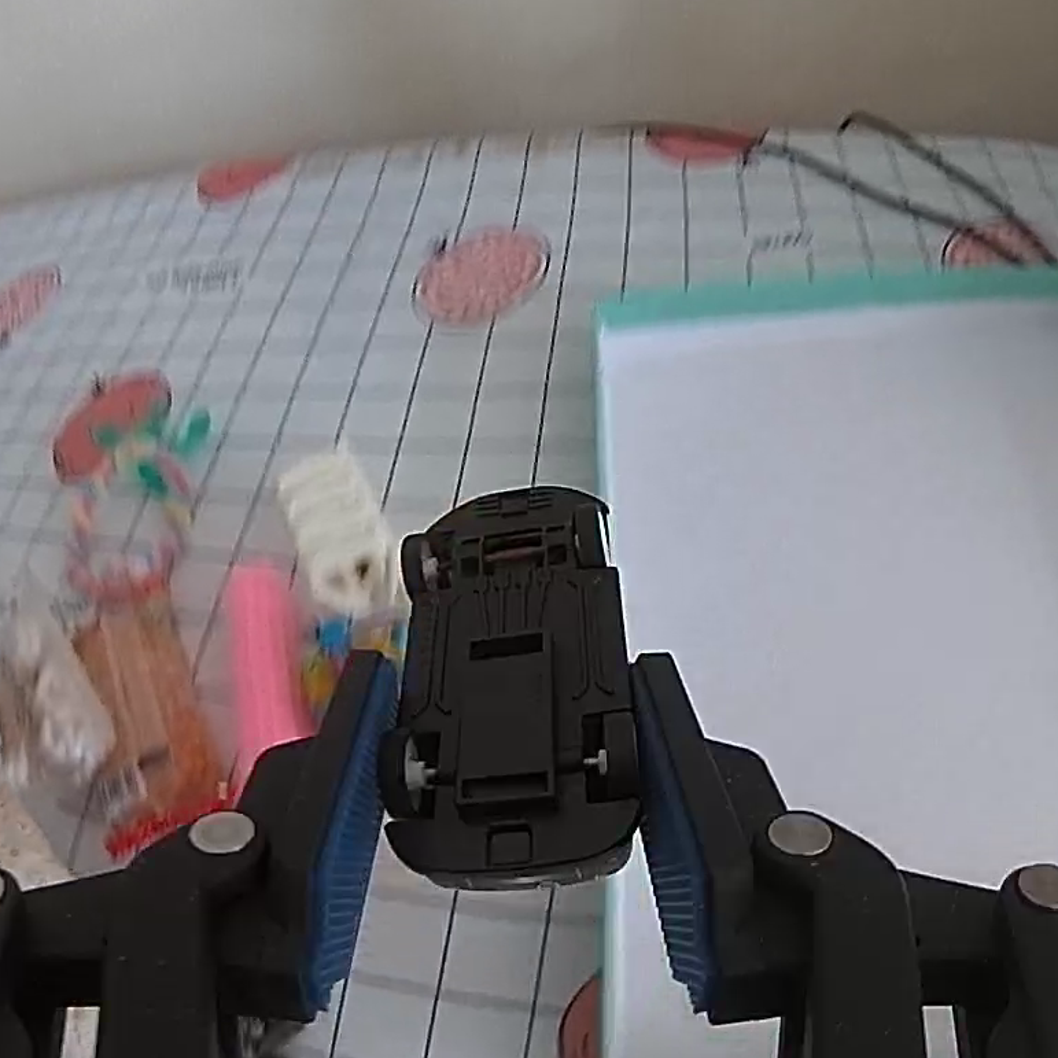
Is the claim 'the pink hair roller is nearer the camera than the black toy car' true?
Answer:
No
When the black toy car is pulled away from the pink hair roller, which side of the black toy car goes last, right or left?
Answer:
Left
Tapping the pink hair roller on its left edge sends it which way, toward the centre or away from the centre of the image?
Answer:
Toward the centre
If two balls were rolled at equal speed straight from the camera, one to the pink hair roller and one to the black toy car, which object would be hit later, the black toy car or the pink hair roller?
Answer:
The pink hair roller
